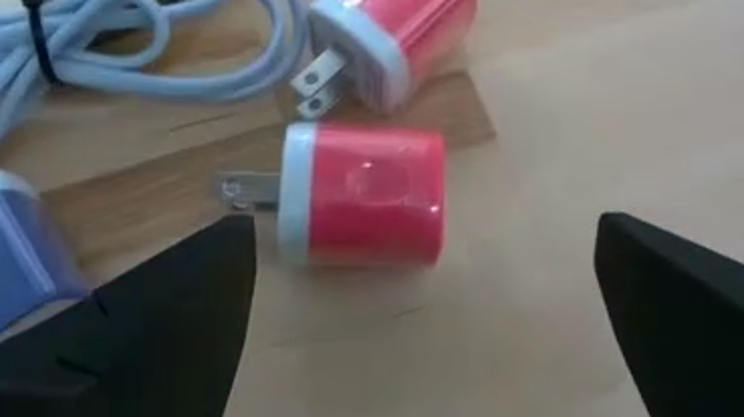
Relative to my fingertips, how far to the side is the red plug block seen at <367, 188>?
From here, 0.4 inches left.

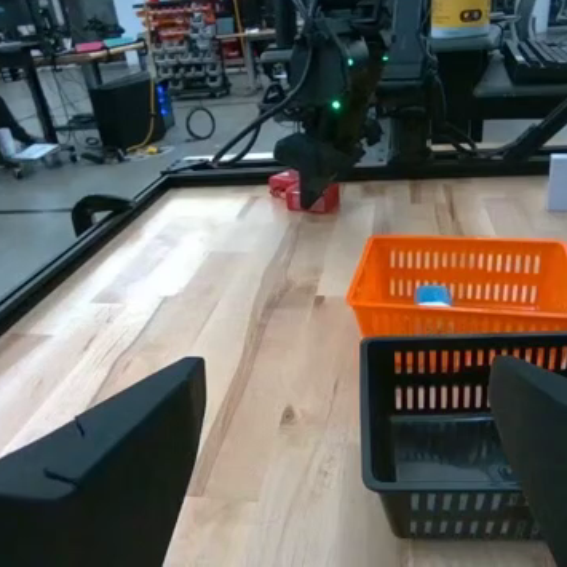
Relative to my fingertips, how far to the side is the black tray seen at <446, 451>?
From here, 2.9 inches right.

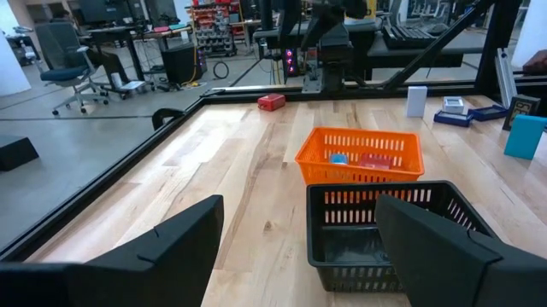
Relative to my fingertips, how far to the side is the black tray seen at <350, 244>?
From here, 2.8 inches right.

